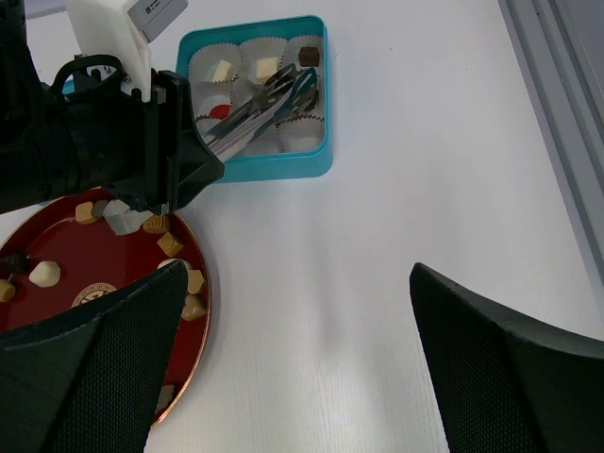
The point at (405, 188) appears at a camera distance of 0.414 m.
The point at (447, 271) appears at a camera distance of 0.383 m.
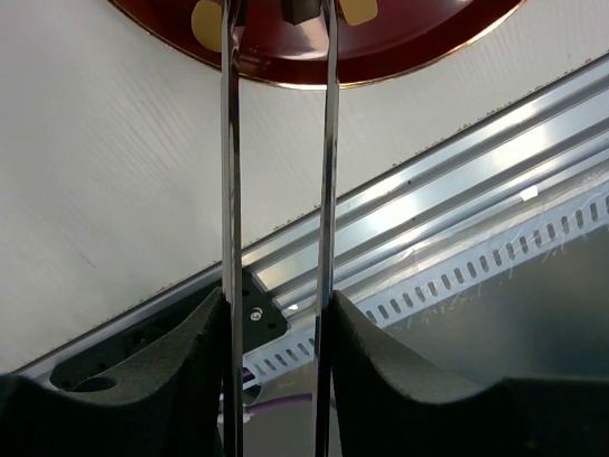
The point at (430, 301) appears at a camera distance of 0.370 m.
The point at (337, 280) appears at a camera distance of 0.347 m.
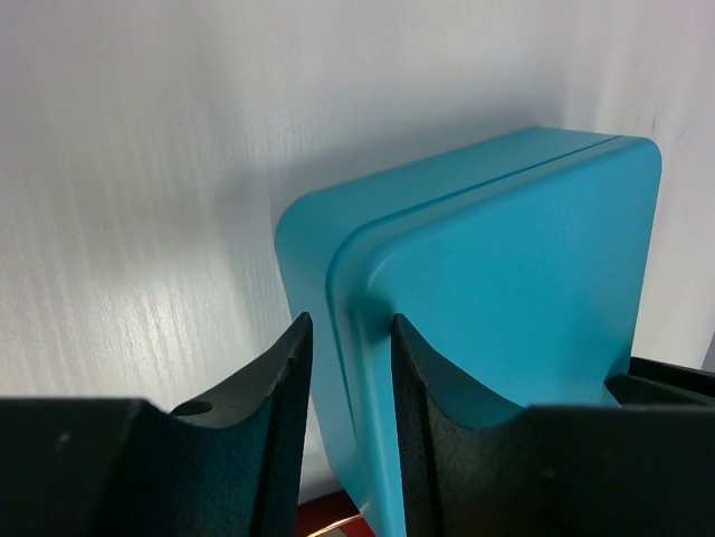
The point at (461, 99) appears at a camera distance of 0.211 m.
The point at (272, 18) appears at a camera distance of 0.156 m.
